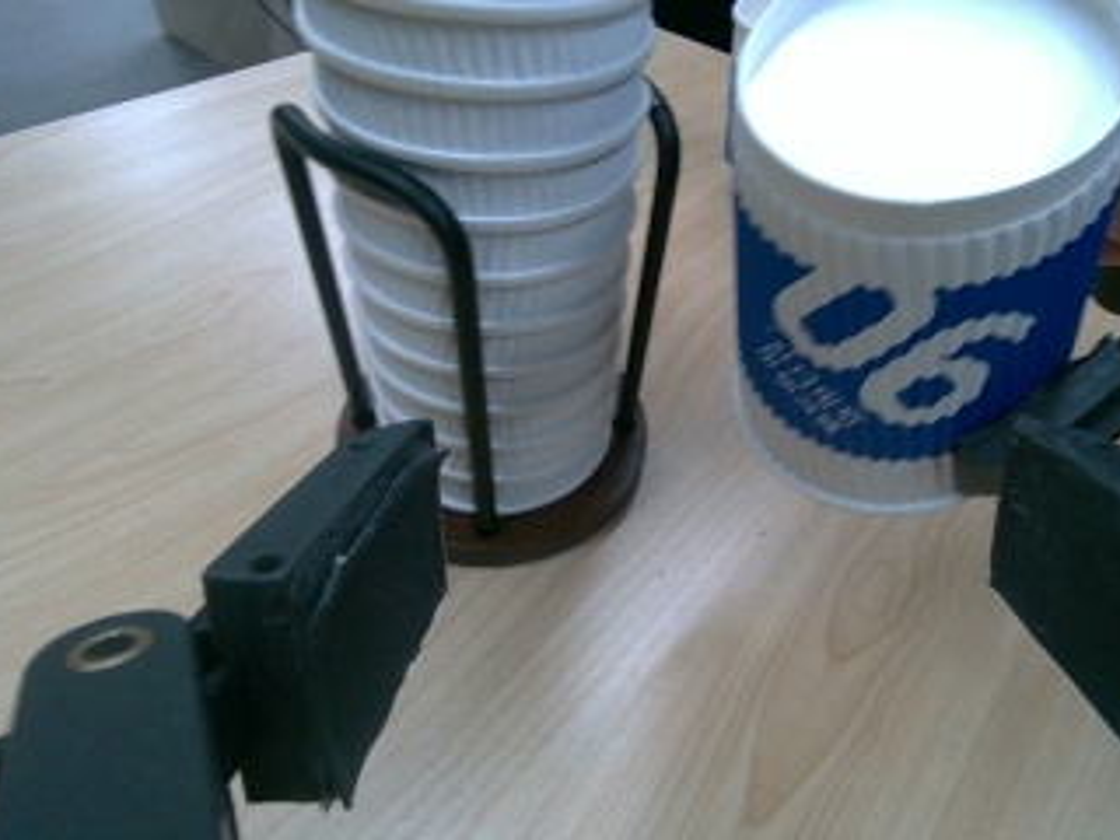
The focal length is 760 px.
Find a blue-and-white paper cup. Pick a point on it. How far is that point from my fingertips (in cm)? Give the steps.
Where the fingertips would meet: at (706, 470), depth ~ 11.4 cm
Blue-and-white paper cup: at (936, 113), depth ~ 11.7 cm
Forward = object depth - fingertip depth = 11.7 - 11.4 = 0.3 cm
Right of the fingertips ~ 3.6 cm
Down from the fingertips ~ -5.5 cm
Total distance = sqrt(forward**2 + right**2 + down**2) = sqrt(0.3**2 + 3.6**2 + (-5.5)**2) = 6.6 cm
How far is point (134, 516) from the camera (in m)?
0.239
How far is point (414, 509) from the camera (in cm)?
8.6
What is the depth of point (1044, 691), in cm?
23.1
